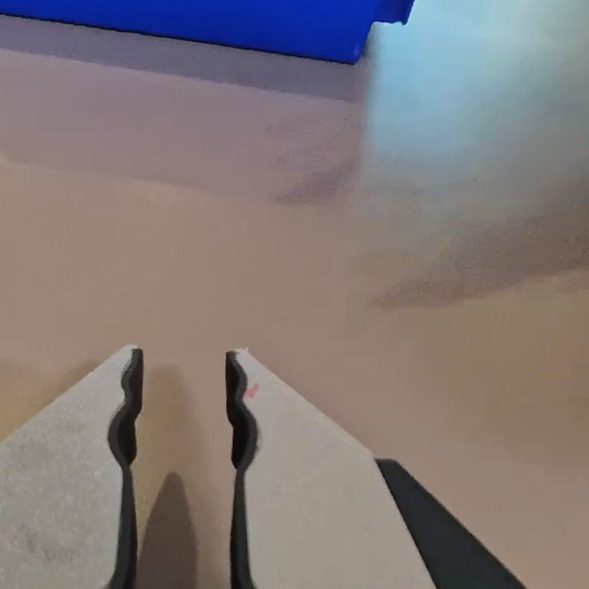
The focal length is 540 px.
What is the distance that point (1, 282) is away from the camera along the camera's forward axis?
211 millimetres

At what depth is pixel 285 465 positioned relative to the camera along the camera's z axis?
0.297 ft

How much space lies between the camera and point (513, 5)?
455 millimetres

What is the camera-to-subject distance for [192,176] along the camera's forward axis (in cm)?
27.8

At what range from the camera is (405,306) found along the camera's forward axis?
24.4cm

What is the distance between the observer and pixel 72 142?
0.280 metres

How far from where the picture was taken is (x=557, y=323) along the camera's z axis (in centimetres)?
25.2

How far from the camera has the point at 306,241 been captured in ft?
0.854
